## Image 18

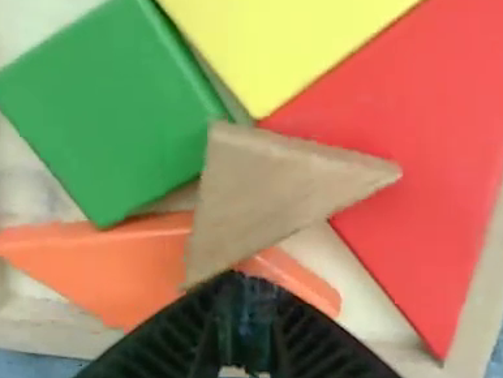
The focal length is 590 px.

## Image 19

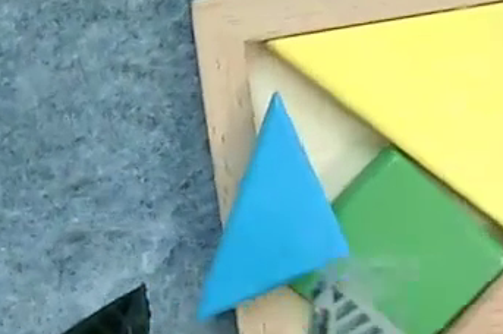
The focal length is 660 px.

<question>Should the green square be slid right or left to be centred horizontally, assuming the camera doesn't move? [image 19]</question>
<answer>left</answer>
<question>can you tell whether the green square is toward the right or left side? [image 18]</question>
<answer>left</answer>
